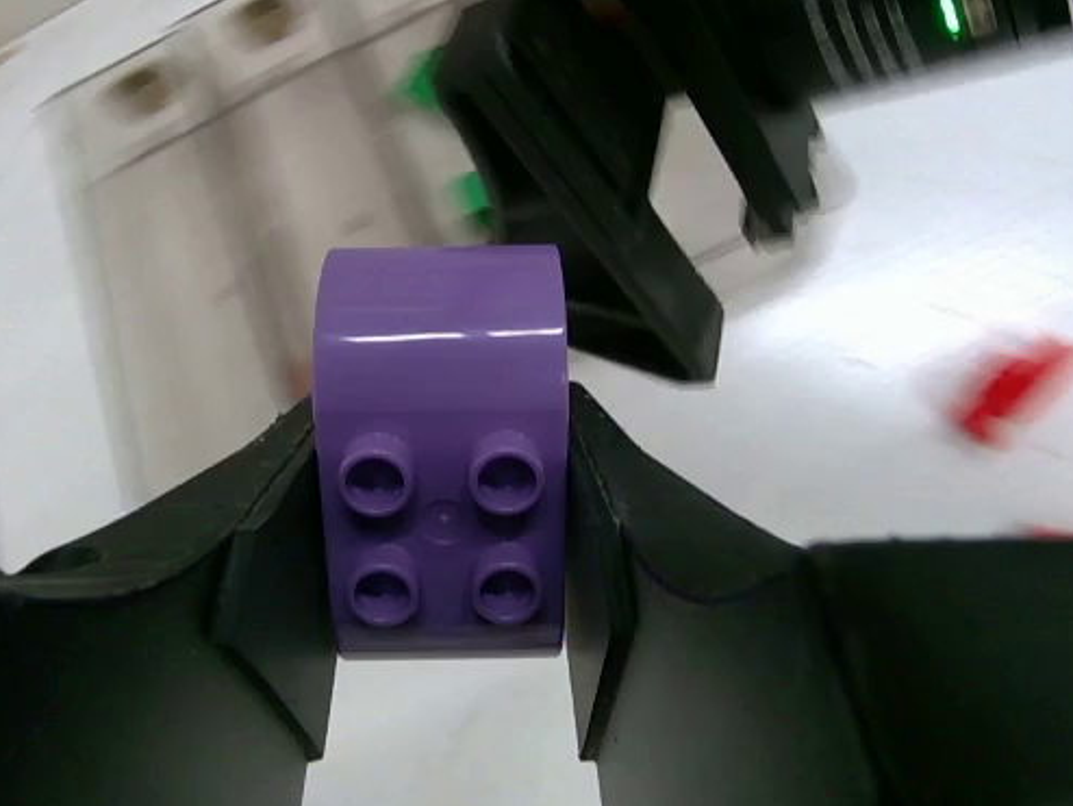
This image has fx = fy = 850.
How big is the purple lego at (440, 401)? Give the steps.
True span ≈ 5.6 cm
Opposite edges: (436, 248), (447, 652)
Span in pixels = √((447 - 436)² + (652 - 248)²) = 404 px
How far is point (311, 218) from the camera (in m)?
0.447
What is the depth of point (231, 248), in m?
0.453
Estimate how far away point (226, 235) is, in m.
0.456
